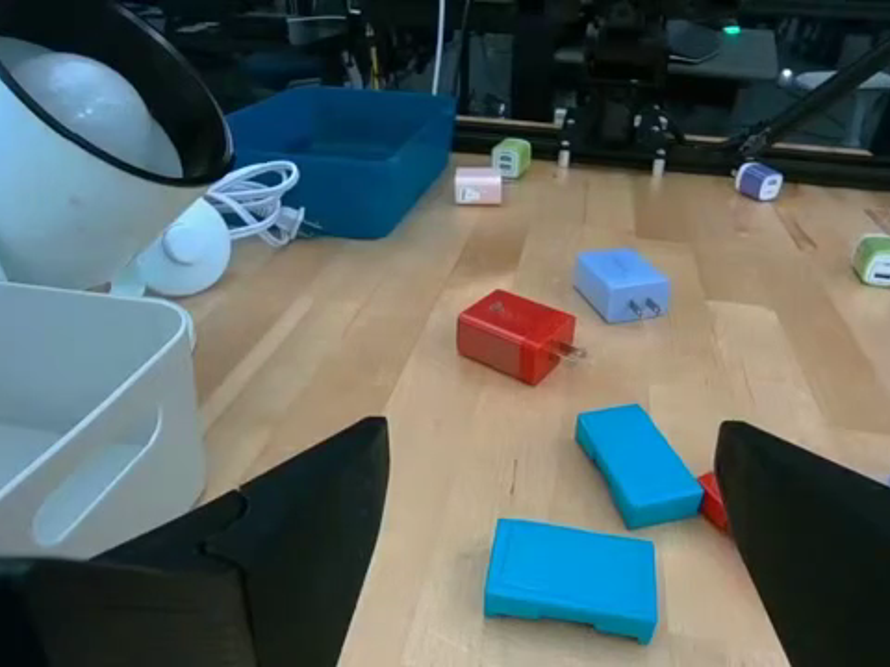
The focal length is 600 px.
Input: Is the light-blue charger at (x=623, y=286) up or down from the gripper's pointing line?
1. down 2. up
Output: 1.
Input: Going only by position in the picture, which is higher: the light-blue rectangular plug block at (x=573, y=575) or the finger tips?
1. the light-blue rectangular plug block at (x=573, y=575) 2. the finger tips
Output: 2.
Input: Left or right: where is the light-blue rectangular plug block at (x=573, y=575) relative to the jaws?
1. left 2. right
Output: 2.
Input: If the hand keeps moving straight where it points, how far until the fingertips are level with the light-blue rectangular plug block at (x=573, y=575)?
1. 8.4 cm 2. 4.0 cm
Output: 1.
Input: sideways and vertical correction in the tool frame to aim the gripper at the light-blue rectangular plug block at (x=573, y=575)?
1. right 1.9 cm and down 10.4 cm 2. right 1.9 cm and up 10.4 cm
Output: 1.
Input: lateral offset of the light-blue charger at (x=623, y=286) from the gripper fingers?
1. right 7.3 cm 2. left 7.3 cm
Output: 1.
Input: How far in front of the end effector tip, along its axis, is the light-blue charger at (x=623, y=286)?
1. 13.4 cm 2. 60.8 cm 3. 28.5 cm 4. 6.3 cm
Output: 3.
